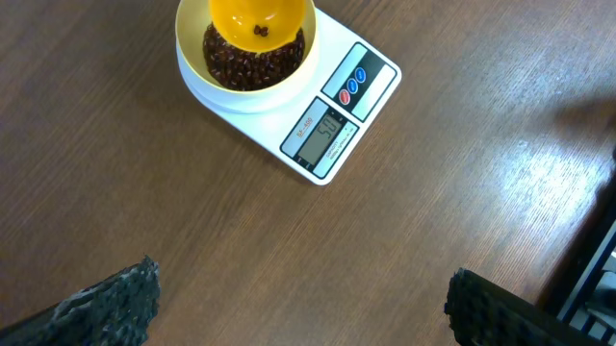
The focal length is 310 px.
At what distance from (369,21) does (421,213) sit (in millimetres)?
222

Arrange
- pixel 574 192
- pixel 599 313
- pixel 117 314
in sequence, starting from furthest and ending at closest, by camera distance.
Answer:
pixel 574 192 > pixel 599 313 > pixel 117 314

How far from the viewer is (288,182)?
33.3 cm

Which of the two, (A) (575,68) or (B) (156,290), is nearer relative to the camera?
(B) (156,290)

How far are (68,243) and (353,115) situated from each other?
327 millimetres

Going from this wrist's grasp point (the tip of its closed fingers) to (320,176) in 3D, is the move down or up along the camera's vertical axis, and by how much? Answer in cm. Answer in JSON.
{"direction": "up", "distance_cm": 3.1}

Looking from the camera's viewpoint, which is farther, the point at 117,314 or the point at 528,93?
the point at 528,93

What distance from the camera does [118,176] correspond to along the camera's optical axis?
0.333m

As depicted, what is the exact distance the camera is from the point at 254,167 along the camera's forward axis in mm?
334

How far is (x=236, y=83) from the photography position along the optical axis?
0.292m

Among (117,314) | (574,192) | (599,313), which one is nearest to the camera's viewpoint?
(117,314)

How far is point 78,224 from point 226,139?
18.0 cm

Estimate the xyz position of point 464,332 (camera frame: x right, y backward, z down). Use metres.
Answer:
(0.046, -0.092, 0.047)

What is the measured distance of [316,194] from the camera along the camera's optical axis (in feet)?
1.090

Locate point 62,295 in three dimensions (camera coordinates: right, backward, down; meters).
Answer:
(-0.255, -0.319, 0.126)

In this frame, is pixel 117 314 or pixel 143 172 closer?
pixel 117 314

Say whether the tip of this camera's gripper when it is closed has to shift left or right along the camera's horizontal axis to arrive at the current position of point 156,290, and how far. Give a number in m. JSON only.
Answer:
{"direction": "left", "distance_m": 0.046}

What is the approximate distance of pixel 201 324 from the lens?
31.8cm

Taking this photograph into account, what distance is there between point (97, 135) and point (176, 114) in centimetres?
8.9

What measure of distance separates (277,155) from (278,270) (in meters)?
0.119

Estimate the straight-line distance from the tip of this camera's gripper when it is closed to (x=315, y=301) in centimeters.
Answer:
24.6

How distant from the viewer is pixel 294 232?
12.91 inches

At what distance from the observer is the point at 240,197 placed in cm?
33.1

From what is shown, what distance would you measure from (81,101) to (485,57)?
0.453m

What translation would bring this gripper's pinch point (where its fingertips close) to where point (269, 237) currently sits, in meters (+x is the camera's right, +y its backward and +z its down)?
(-0.039, -0.232, 0.034)

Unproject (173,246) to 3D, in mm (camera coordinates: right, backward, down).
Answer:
(-141, -325, 76)

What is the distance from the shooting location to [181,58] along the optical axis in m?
0.263
